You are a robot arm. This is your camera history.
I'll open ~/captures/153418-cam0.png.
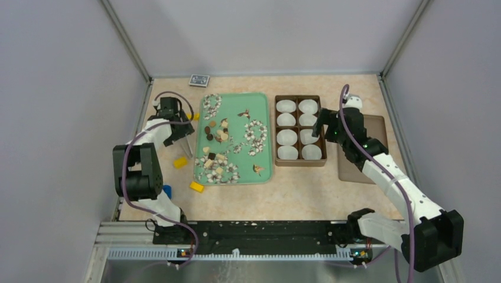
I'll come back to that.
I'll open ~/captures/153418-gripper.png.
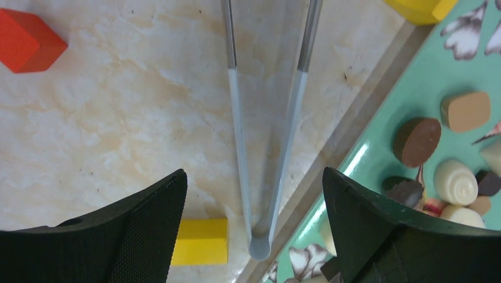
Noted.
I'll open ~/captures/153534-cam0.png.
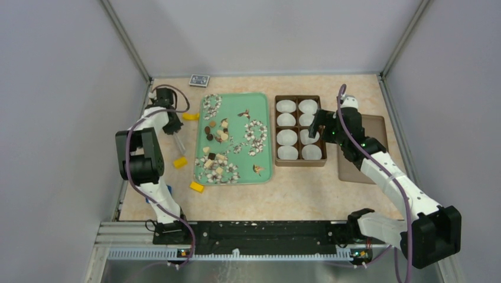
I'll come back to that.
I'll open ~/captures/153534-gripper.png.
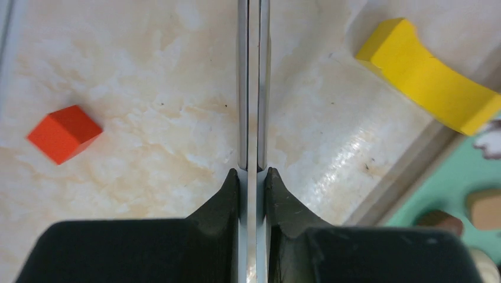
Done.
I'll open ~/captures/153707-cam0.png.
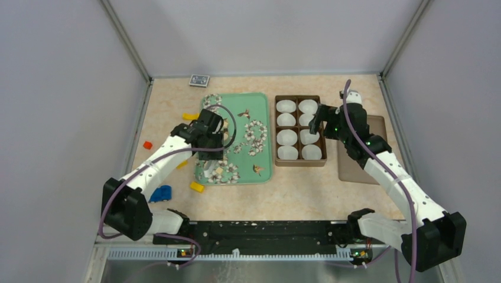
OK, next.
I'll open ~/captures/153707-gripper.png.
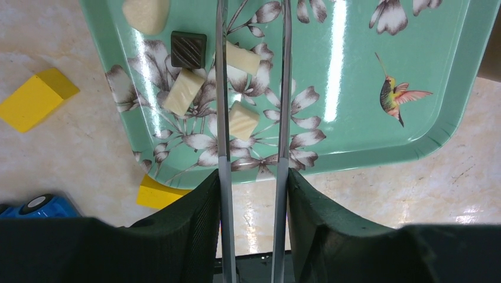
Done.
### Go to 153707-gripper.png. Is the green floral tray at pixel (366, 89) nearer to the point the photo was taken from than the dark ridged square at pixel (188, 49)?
No

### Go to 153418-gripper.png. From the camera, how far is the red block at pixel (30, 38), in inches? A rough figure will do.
Around 6 inches.

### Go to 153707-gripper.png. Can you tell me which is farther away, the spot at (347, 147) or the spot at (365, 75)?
Probably the spot at (347, 147).

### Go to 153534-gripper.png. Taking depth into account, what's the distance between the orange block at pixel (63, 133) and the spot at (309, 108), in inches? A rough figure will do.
Roughly 6 inches in a straight line.

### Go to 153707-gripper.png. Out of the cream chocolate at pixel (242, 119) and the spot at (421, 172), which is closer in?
Pretty sure it's the cream chocolate at pixel (242, 119).

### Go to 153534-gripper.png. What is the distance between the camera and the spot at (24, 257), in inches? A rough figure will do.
It's 9 inches away.

